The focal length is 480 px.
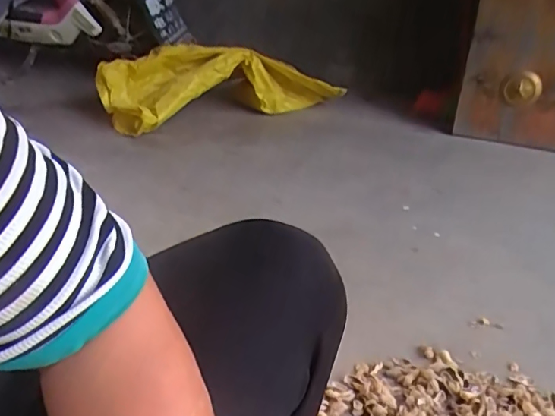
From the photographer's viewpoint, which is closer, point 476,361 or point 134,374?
point 134,374

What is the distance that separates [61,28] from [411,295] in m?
1.89

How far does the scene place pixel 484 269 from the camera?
943mm

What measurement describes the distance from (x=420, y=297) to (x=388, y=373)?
21.3 cm

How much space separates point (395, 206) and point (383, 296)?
36.5cm

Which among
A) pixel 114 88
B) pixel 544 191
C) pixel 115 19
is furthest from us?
pixel 115 19

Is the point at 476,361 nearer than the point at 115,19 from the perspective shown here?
Yes

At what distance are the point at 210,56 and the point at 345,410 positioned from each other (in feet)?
4.48

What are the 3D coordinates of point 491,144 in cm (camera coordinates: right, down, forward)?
(64.9, -19.2, 145.7)

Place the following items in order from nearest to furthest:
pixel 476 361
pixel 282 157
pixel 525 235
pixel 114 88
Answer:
pixel 476 361 → pixel 525 235 → pixel 282 157 → pixel 114 88

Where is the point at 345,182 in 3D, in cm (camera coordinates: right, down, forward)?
(18.9, -7.1, 134.7)

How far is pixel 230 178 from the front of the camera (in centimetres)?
157.7

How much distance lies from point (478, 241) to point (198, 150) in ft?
3.31

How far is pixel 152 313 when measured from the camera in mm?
266

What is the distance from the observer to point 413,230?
1085 mm

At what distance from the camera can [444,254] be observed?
1.02m

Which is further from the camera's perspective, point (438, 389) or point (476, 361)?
point (476, 361)

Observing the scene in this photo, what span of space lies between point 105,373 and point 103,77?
164.1cm

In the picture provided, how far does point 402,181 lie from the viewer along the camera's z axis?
4.151ft

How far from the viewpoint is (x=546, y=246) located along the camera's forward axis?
3.521 feet

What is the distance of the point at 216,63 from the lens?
5.690 ft

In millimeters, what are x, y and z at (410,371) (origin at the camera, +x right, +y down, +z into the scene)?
(208, 256, 751)

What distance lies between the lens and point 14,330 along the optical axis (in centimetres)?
21.9
